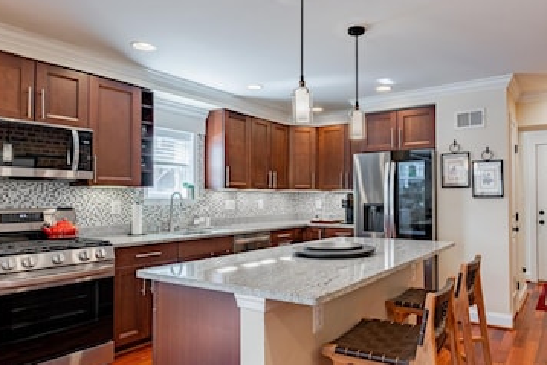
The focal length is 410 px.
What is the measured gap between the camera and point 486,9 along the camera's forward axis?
243 centimetres

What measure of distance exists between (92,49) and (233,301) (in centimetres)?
256

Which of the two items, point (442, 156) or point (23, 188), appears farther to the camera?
point (442, 156)

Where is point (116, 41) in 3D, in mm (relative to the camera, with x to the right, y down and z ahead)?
(-1124, -1033, 3211)

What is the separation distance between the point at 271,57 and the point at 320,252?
184 cm

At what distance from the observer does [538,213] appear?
5369 mm

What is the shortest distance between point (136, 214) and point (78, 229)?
0.48 m

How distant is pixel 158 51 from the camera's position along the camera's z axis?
3386mm

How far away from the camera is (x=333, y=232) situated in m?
5.00

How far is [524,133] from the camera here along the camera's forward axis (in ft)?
17.7

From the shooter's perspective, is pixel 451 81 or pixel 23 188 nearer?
pixel 23 188

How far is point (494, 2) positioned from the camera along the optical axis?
7.63 feet

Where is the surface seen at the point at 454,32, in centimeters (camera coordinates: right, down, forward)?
(128, -105, 278)

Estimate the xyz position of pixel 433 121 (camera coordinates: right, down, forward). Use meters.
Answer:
(1.72, -0.65, 4.25)

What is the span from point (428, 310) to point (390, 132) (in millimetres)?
3258

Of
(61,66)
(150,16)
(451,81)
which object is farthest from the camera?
(451,81)

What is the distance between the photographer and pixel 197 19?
2.75 meters

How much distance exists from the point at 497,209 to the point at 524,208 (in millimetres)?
2091

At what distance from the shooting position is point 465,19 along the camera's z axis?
2562 mm

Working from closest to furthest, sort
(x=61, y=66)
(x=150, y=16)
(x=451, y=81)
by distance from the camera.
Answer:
(x=150, y=16) < (x=61, y=66) < (x=451, y=81)

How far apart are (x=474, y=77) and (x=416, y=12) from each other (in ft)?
5.33

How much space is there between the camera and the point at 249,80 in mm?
4132

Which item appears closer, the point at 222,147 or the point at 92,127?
the point at 92,127
